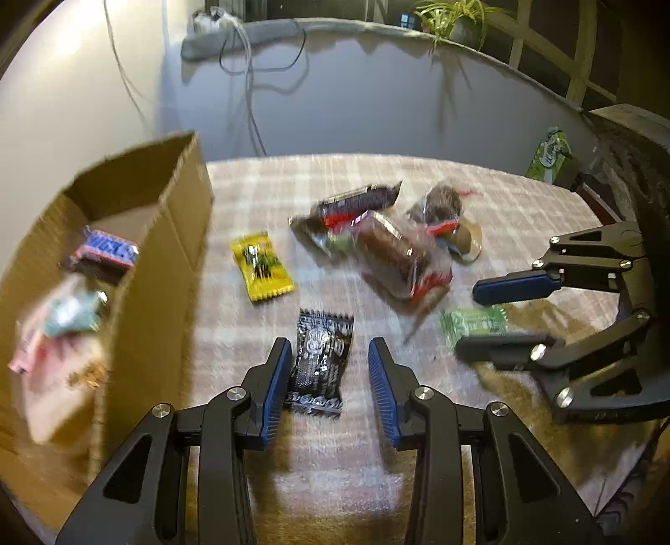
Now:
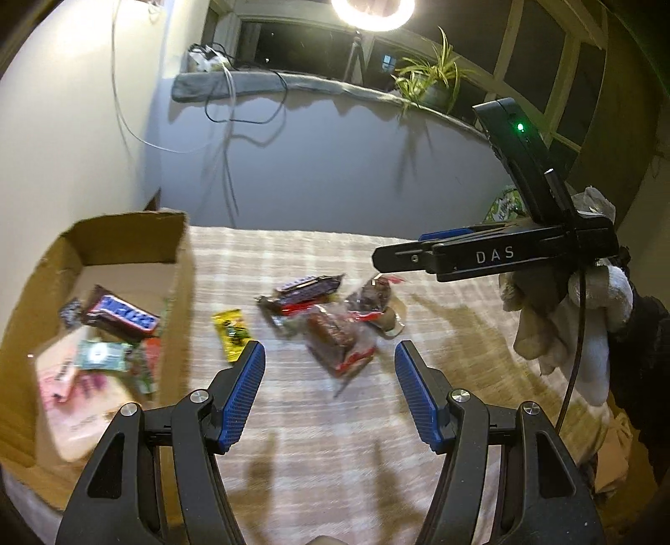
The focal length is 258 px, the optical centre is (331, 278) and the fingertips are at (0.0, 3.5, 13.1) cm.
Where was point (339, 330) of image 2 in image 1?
[407, 242]
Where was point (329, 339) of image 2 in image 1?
[393, 257]
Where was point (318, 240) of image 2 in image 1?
[362, 160]
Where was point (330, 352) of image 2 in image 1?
[394, 277]
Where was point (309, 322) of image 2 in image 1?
[363, 239]
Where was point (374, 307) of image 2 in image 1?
[446, 218]
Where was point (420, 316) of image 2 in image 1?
[496, 241]
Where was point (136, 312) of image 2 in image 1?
[126, 246]
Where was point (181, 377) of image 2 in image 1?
[185, 325]
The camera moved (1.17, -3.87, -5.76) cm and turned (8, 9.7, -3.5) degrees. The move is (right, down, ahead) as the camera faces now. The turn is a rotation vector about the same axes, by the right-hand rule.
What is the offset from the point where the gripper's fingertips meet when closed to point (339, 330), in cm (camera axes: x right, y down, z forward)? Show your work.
In image 1: (407, 242)
Lens distortion: small
Without the rotation = (407, 242) rotated by (-8, -9.7, 3.5) degrees = (362, 282)
Parallax in y = 282 − 330 = -48 px
Pixels from centre = 282 − 278 = 4 px
Depth = (focal length × move down − pixels from centre × move ahead) ÷ parallax = (258 × (-3.87) − 4 × (-5.76)) ÷ (-48) = (-998.46 − (-23.04)) ÷ (-48) = -975.42 ÷ (-48) = 20.3 cm
Right of the camera = (x − centre x) × depth ÷ focal length = (339 − 331) × 20.3 ÷ 258 = 0.6 cm
Down from the camera = (y − centre y) × depth ÷ focal length = (330 − 278) × 20.3 ÷ 258 = 4.1 cm
Offset = (right, down, depth) − fingertips = (0.6, 4.1, 20.3) − (0.0, 3.5, 13.1) = (0.6, 0.6, 7.2) cm
Would the fingertips close on that exact spot? no
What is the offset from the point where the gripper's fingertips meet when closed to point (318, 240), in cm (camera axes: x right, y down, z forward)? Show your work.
In image 1: (362, 160)
Lens distortion: too large to triangulate
Estimated depth ≈ 33.1 cm
Right of the camera = (x − centre x) × depth ÷ focal length = (318 − 331) × 33.1 ÷ 258 = -1.7 cm
Down from the camera = (y − centre y) × depth ÷ focal length = (240 − 278) × 33.1 ÷ 258 = -4.9 cm
Offset = (right, down, depth) − fingertips = (-1.7, -4.9, 33.1) − (0.0, 3.5, 13.1) = (-1.7, -8.4, 20.0) cm
Would the fingertips close on that exact spot? no
